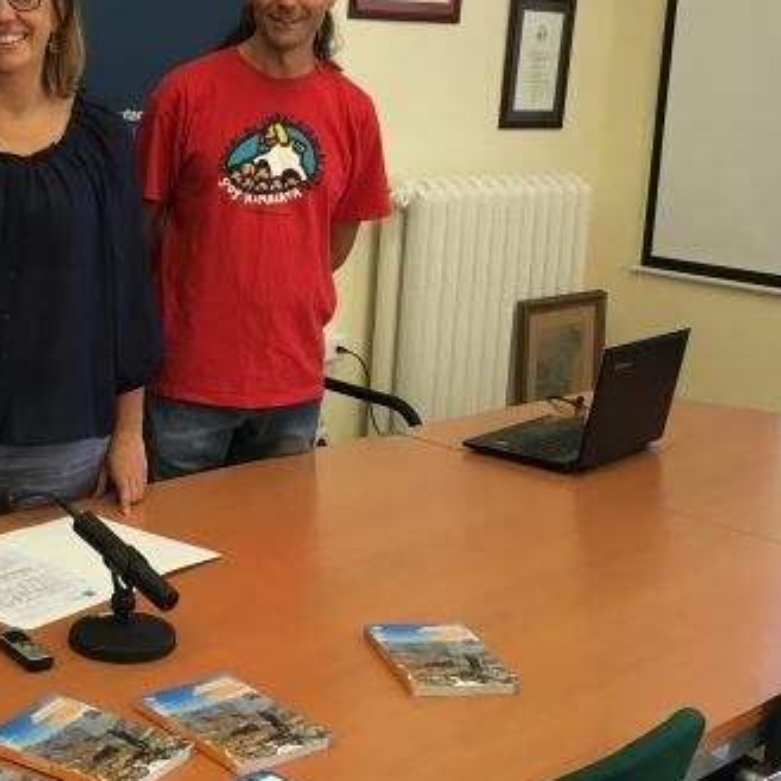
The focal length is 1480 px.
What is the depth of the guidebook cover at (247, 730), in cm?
164.3
